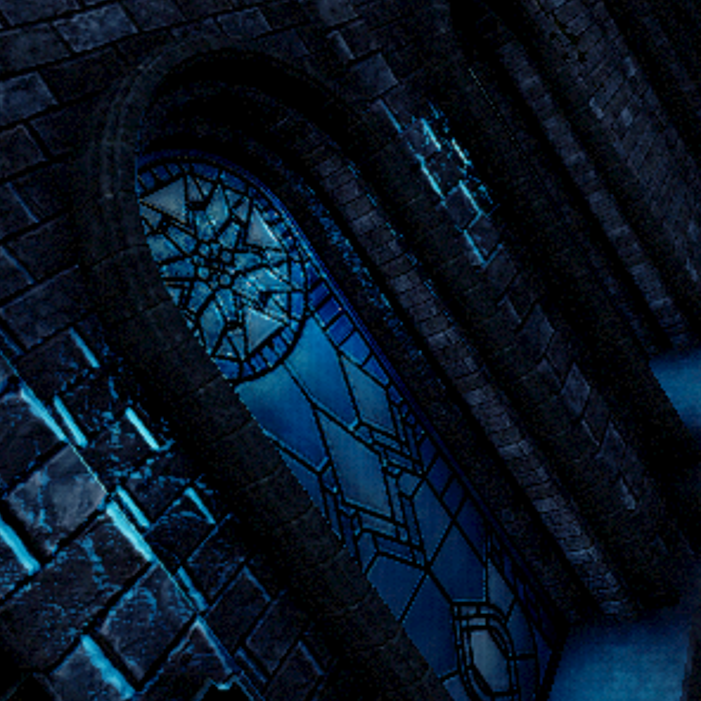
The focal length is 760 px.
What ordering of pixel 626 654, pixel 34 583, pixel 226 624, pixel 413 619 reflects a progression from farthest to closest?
pixel 626 654 → pixel 413 619 → pixel 226 624 → pixel 34 583

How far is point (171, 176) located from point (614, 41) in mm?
6336

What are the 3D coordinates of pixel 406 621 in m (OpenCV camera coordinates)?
(0.31, 1.30, 4.12)

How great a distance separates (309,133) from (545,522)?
2671 mm

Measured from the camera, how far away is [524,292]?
194 inches

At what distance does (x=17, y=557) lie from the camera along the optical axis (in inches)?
99.1

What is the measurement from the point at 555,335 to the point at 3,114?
3.51m

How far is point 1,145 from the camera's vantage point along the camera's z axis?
283cm

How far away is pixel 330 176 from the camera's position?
4.08 metres

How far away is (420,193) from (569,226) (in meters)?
3.17

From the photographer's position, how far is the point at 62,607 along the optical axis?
101 inches

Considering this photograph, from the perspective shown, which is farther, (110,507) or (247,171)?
(247,171)

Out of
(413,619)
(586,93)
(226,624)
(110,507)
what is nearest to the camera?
(110,507)

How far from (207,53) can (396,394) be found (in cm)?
219

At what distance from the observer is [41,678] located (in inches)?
101

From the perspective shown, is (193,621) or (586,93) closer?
(193,621)

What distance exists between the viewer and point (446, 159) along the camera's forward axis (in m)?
4.73

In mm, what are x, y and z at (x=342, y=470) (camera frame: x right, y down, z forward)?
(-13, 568, 4087)

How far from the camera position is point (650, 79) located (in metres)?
8.69

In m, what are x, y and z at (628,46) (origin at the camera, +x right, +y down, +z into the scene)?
(3.46, -3.76, 8.55)

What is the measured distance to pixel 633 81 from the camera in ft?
26.6

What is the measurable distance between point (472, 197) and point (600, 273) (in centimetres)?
258
